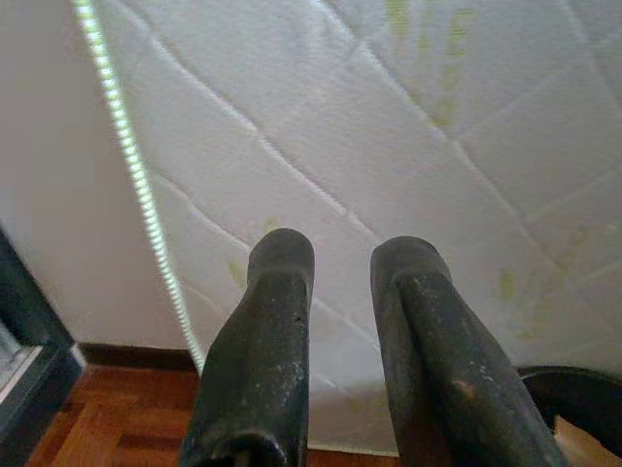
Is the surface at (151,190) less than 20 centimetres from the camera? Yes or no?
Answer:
no
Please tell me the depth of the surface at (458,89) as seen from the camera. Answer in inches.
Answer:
11.2 inches
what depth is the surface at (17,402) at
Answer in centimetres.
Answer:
70.5 centimetres
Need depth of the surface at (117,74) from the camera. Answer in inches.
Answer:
11.8 inches
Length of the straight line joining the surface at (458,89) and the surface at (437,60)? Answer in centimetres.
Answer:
2.7 centimetres
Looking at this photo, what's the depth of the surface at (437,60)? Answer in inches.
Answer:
10.8 inches
